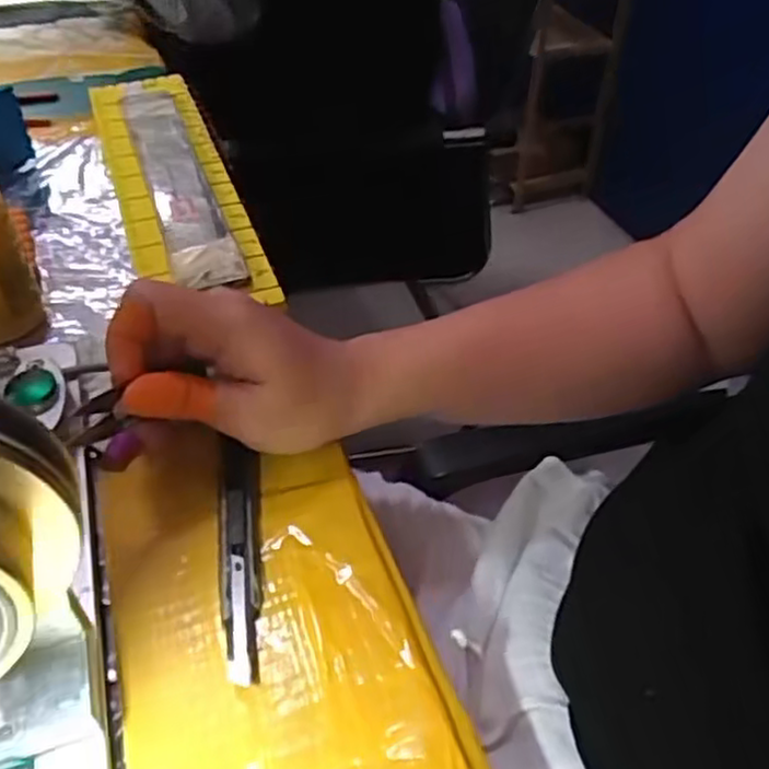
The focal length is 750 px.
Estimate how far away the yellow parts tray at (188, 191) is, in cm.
55.6
